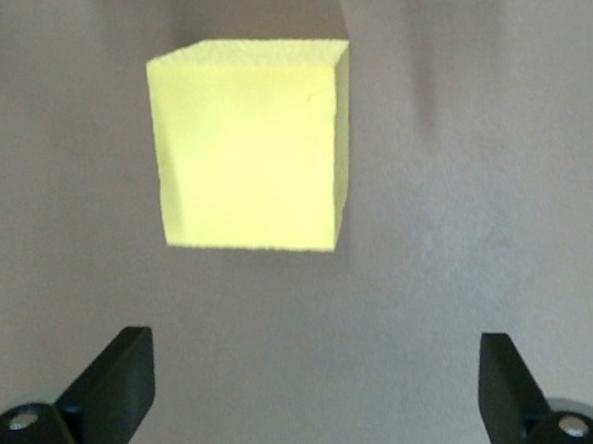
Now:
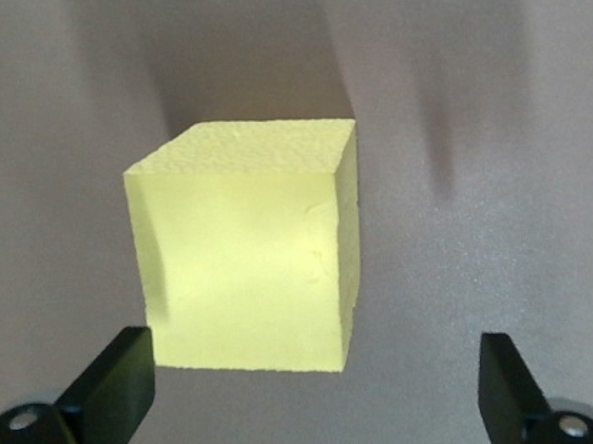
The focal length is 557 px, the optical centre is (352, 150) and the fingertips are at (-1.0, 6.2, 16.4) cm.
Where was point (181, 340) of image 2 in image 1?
[190, 219]
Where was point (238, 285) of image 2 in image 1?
[244, 169]
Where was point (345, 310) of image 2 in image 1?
[338, 200]
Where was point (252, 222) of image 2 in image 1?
[260, 110]
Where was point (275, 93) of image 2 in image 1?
[278, 16]
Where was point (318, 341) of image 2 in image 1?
[314, 221]
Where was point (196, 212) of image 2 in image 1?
[210, 100]
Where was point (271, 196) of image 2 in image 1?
[277, 87]
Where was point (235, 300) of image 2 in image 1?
[241, 183]
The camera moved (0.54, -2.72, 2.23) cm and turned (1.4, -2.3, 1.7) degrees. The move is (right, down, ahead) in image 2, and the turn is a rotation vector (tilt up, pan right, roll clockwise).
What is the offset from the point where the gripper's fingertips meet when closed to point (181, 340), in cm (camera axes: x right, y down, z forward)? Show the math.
Match in image 1: (190, 219)
Lens distortion: small
With the camera's turn undone = (190, 219) rotated by (-1.4, 2.3, -1.7) degrees = (216, 236)
Parallax in y = 236 − 340 = -104 px
Pixels from centre = 236 − 150 = 86 px
Depth = (focal length × move down − pixels from centre × move ahead) / parallax = (557 × (-2.72) − 86 × 2.23) / (-104) = (-1515.04 − 191.78) / (-104) = -1706.82 / (-104) = 16.4 cm
Right of the camera = (x − centre x) × depth / focal length = (181 − 352) × 16.4 / 557 = -5.0 cm
Down from the camera = (y − centre y) × depth / focal length = (340 − 150) × 16.4 / 557 = 5.6 cm
Offset = (right, down, depth) − fingertips = (-5.0, 5.6, 16.4) − (-1.0, 6.2, 16.4) = (-4.0, -0.6, 0.0) cm
Is that point where the fingertips would close? maybe
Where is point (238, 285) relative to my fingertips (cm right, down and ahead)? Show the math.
Match in image 1: (244, 169)
Lens distortion: small
With the camera's turn undone = (244, 169) rotated by (-1.4, 2.3, -1.7) degrees = (268, 185)
Parallax in y = 185 − 285 = -100 px
Pixels from centre = 185 − 150 = 35 px
Depth = (focal length × move down − pixels from centre × move ahead) / parallax = (557 × (-2.72) − 35 × 2.23) / (-100) = (-1515.04 − 78.05) / (-100) = -1593.09 / (-100) = 15.9 cm
Right of the camera = (x − centre x) × depth / focal length = (238 − 352) × 15.9 / 557 = -3.3 cm
Down from the camera = (y − centre y) × depth / focal length = (285 − 150) × 15.9 / 557 = 3.9 cm
Offset = (right, down, depth) − fingertips = (-3.3, 3.9, 15.9) − (-1.0, 6.2, 16.4) = (-2.3, -2.3, -0.5) cm
Is that point where the fingertips would close? no
